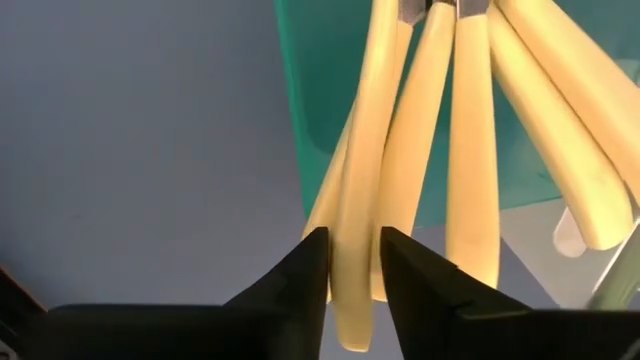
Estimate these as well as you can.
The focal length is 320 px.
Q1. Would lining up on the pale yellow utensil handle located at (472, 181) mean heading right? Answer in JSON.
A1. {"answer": true}

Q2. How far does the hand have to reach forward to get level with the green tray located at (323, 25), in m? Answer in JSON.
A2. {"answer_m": 0.072}

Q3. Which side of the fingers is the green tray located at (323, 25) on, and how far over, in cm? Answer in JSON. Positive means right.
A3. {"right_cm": -1.0}

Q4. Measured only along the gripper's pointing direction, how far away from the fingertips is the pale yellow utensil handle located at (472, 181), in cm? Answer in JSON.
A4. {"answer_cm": 1.7}

